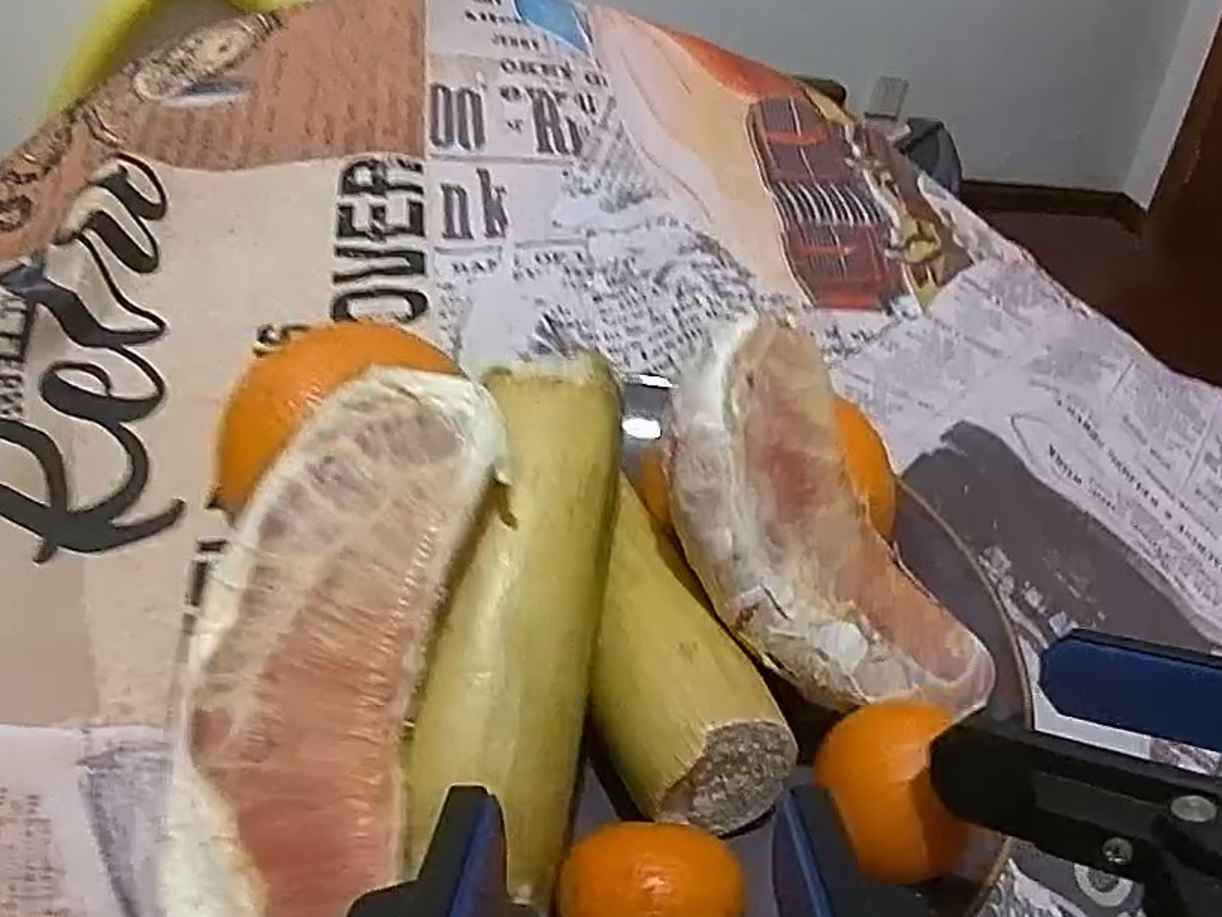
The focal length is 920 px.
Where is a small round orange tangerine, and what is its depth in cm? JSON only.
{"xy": [646, 895], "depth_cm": 14.7}
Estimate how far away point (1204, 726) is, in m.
0.154
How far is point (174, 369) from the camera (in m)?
0.308
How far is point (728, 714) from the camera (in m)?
0.167
